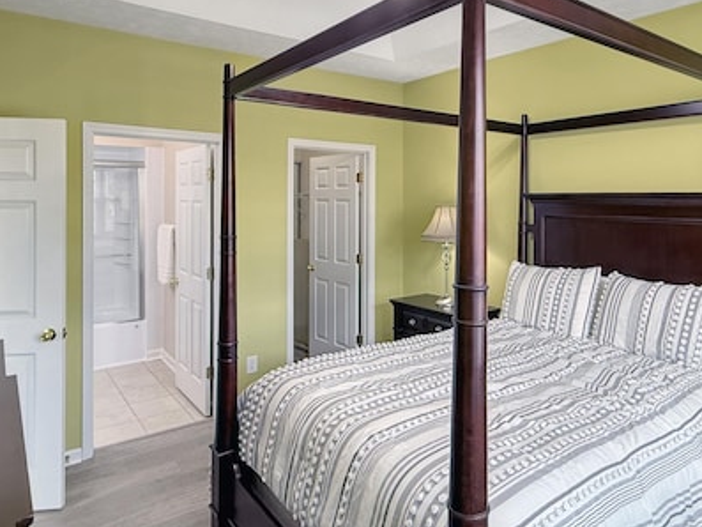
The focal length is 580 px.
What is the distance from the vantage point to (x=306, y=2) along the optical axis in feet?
12.2

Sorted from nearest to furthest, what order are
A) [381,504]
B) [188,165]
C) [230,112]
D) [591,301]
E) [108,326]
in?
[381,504]
[230,112]
[591,301]
[188,165]
[108,326]

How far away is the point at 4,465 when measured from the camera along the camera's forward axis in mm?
1316

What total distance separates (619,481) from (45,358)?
274 cm

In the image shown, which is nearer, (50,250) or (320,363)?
(320,363)

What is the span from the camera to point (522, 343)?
2.83 meters

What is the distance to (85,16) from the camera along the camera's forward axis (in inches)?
133

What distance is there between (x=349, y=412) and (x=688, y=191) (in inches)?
87.0

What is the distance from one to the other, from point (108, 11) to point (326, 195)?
8.01ft

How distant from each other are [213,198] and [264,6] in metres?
1.26

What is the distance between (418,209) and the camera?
483cm

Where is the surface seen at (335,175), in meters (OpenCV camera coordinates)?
(-0.13, -0.76, 5.21)

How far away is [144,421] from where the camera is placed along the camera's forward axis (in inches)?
165

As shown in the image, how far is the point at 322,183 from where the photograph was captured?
5.40 meters

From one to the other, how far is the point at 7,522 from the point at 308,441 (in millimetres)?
983

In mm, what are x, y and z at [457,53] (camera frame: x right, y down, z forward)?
(740, -1431, 4036)

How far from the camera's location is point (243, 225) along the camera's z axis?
416 centimetres

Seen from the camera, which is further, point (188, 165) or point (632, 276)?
point (188, 165)

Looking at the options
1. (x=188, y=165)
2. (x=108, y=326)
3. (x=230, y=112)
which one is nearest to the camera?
(x=230, y=112)

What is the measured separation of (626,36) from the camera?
144cm

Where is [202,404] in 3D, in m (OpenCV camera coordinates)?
(-1.09, 1.06, 4.32)

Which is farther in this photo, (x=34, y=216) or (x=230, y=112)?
(x=34, y=216)

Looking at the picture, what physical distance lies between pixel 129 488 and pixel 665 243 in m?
3.16
